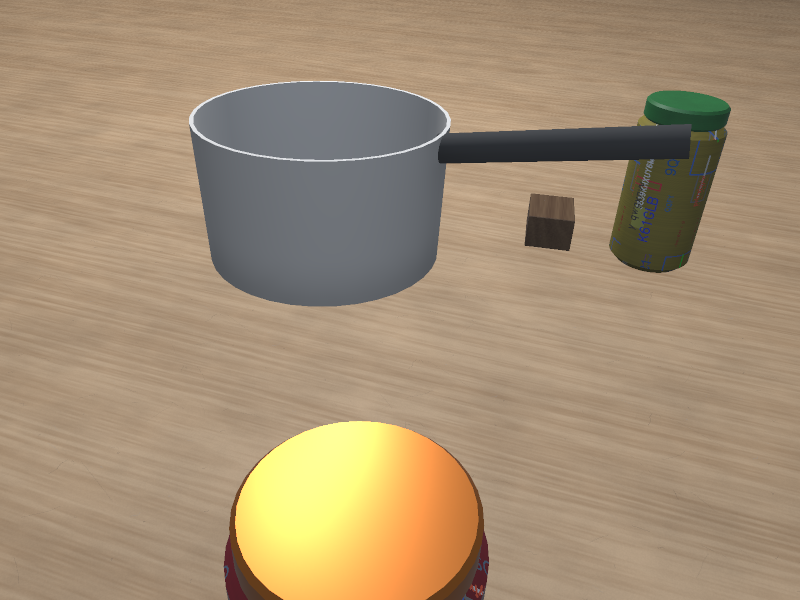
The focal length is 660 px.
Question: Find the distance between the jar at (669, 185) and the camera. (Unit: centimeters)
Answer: 50.8

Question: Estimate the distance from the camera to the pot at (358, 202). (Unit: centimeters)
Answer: 45.1

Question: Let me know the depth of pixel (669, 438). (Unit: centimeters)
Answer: 38.9

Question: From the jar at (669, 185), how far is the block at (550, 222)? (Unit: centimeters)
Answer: 10.2

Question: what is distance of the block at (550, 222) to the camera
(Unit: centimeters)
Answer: 57.1

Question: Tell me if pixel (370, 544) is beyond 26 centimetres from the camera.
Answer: Nope.

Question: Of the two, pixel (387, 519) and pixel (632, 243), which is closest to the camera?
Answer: pixel (387, 519)

